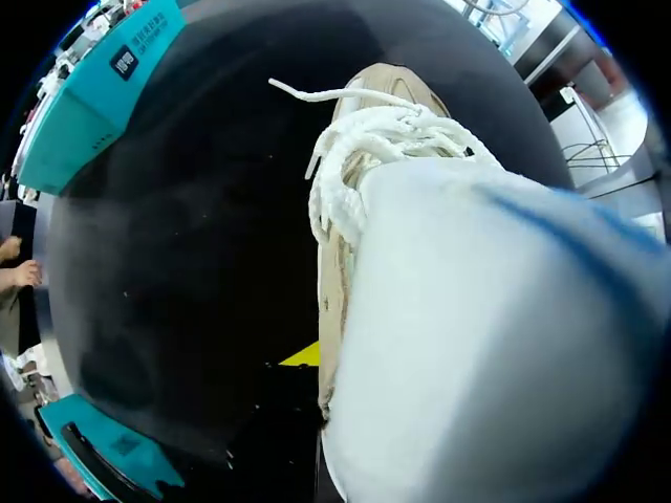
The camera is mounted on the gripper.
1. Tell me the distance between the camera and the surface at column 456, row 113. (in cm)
17 centimetres
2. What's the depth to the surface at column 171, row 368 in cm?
15 centimetres
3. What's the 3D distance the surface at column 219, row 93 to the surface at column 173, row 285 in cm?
20 centimetres
